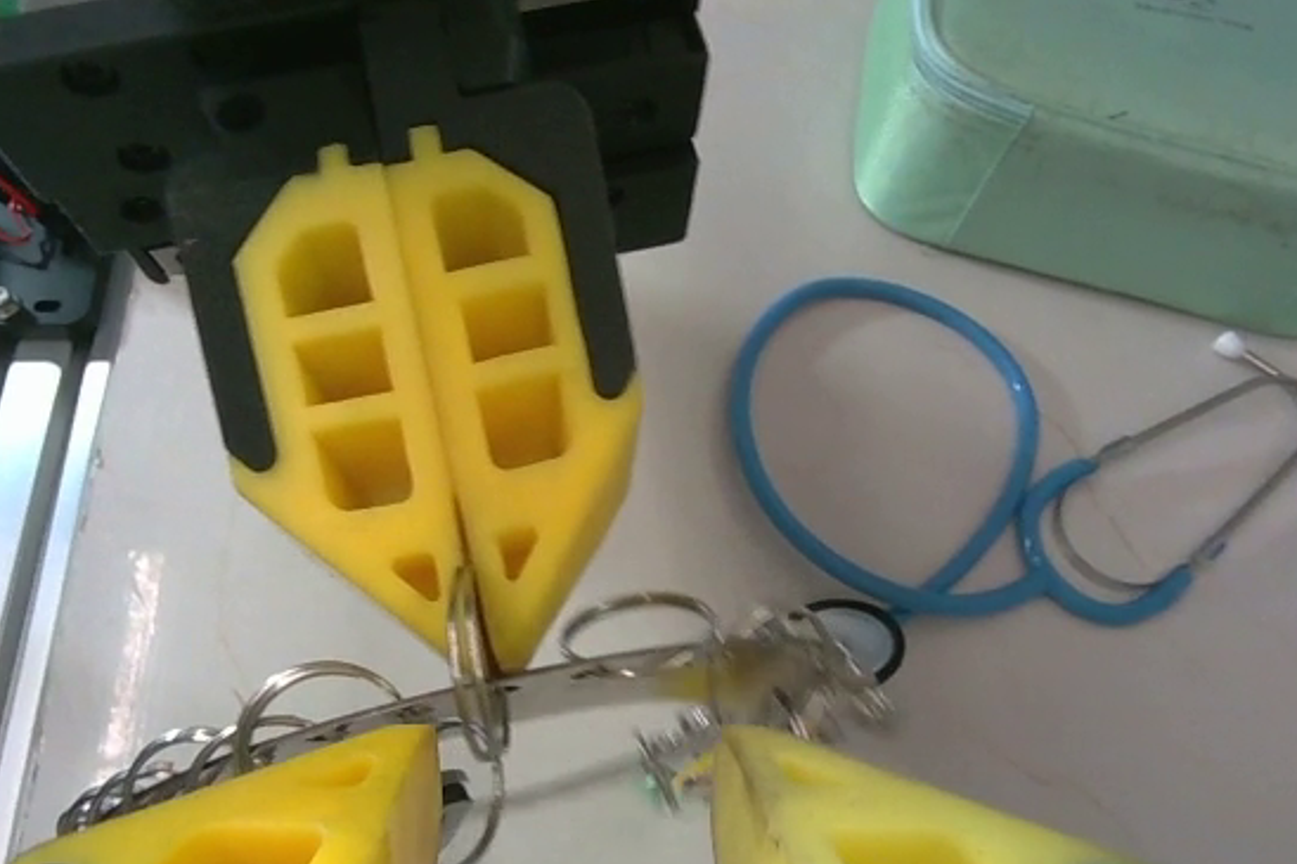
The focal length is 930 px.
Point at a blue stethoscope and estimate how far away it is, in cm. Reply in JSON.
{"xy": [1026, 498], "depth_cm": 38.4}
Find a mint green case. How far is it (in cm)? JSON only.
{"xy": [1094, 98], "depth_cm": 38.8}
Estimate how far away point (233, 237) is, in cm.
11.1
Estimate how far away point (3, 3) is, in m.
0.118
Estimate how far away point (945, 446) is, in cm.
39.7
